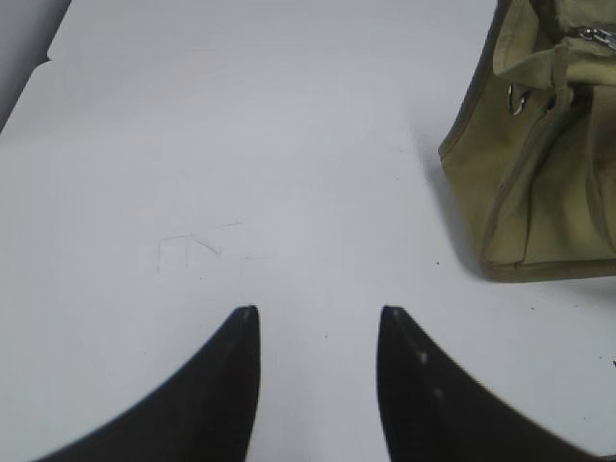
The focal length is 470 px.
<question>please estimate depth for the spot at [442, 216]</question>
<answer>43.9 centimetres</answer>
<question>Please report how much more distance separates the camera from the spot at [422, 55] than from the spot at [62, 376].</question>
<answer>28.8 centimetres</answer>
<question>Checking: how far is the spot at [186, 169] from my camera right now?</question>
<answer>48.6 centimetres</answer>
<question>how far is it the spot at [37, 263] to the spot at [442, 216]</question>
<answer>36.0 centimetres</answer>
<question>How far into the scene is the spot at [140, 221], counting from the camera?</question>
<answer>43.9 centimetres</answer>
<question>Taking depth into account, what's the distance between the spot at [422, 55] and the spot at [62, 376]?</question>
<answer>54.4 centimetres</answer>
